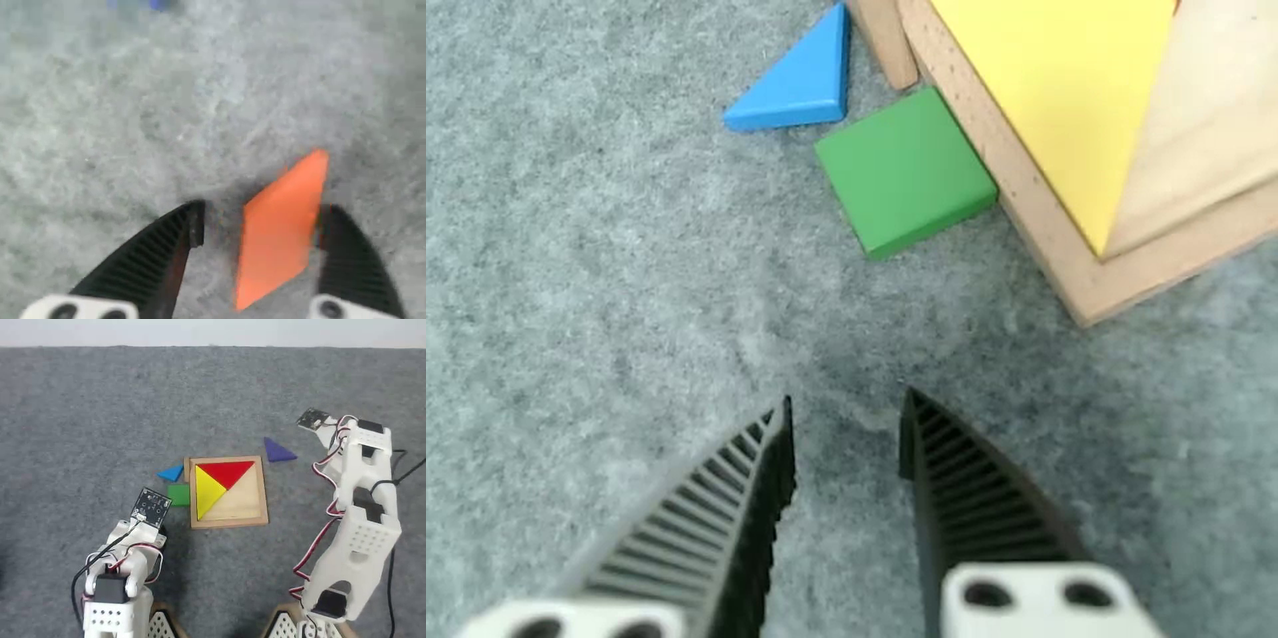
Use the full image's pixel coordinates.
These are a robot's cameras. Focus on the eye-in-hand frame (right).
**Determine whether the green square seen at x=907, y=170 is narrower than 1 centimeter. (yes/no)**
no

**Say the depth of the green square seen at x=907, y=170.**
14.9 centimeters

